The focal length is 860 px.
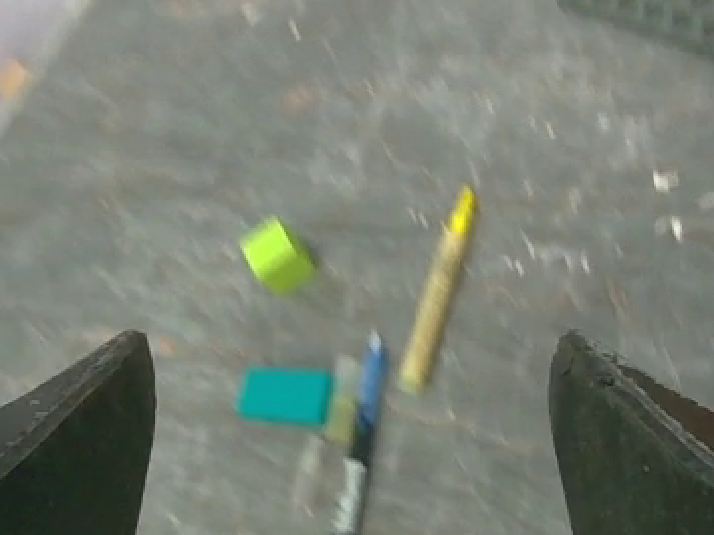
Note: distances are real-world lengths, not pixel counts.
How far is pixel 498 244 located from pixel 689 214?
0.286 ft

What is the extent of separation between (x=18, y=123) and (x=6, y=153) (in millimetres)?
26

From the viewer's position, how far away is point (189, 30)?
0.603 meters

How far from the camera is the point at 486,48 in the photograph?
0.468 m

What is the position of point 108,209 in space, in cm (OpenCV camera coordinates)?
(-16.3, -3.9, 56.1)

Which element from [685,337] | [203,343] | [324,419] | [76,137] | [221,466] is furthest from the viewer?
[76,137]

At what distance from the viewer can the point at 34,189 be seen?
23.97 inches

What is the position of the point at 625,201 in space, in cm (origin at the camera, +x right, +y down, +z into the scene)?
(12.3, -3.1, 39.1)

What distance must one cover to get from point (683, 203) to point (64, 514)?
1.089ft

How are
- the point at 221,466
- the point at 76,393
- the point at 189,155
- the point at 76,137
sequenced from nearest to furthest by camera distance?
the point at 76,393, the point at 221,466, the point at 189,155, the point at 76,137

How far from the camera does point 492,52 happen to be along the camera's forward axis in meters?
0.465

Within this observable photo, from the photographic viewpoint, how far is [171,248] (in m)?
0.517

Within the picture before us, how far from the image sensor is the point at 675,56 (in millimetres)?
411

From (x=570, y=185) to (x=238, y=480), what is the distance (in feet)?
0.709

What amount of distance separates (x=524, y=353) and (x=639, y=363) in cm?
5.1

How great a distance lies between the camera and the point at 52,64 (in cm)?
66.8

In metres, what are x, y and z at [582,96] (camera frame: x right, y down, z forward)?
(0.112, -0.086, 0.426)

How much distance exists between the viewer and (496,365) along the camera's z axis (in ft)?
1.270

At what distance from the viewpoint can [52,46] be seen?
67.9cm

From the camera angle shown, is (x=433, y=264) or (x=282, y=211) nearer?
(x=433, y=264)

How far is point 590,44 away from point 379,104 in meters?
0.120

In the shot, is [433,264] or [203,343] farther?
[203,343]
